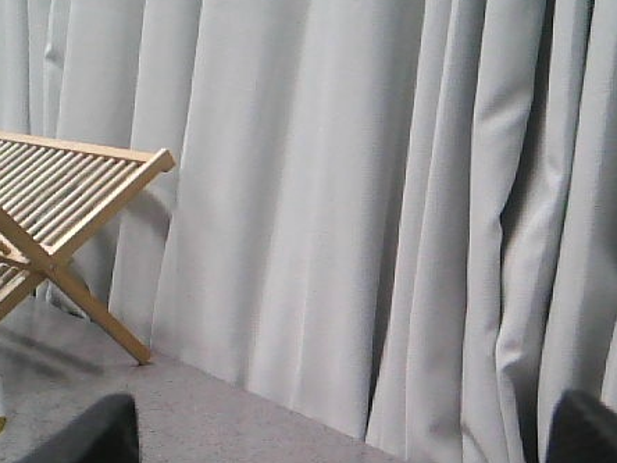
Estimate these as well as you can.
Does the spot at pixel (x=92, y=426) fall at a range of less than 7 inches from the camera?
=> yep
what is distance of the spot at pixel (x=437, y=78) to the camera
=> approx. 24.9 inches
Estimate the true distance between the spot at pixel (x=506, y=437) and the spot at pixel (x=564, y=187).
=> approx. 8.7 inches
Give me the difference in range between the spot at pixel (x=248, y=427) and the spot at pixel (x=564, y=187), the first being farther.
=> approx. 6.4 inches
Does the spot at pixel (x=145, y=164) or the spot at pixel (x=506, y=437) sit farther from the camera?
=> the spot at pixel (x=145, y=164)
